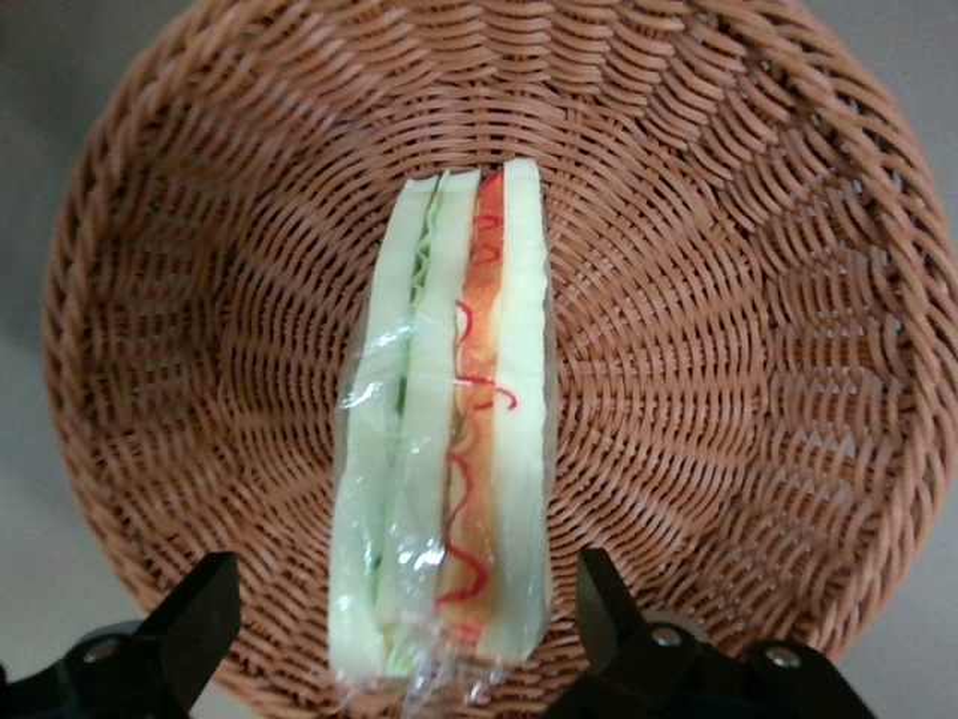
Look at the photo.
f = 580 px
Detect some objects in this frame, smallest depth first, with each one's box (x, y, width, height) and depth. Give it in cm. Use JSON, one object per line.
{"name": "wrapped sandwich", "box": [328, 159, 226, 523], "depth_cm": 14.2}
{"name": "brown wicker basket", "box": [45, 0, 913, 718], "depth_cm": 20.9}

